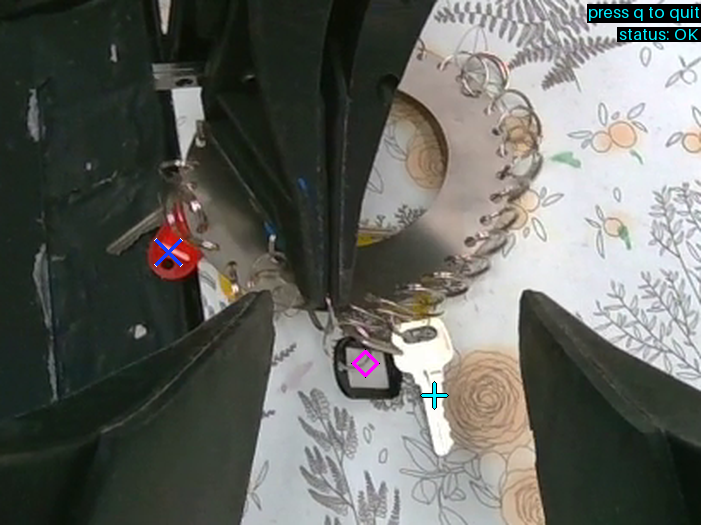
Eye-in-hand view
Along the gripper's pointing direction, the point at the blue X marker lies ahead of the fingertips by 9.4 cm.
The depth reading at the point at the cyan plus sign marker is 26.0 cm.
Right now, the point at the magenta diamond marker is 12.0 cm from the gripper tips.
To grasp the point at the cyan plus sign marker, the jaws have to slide right.
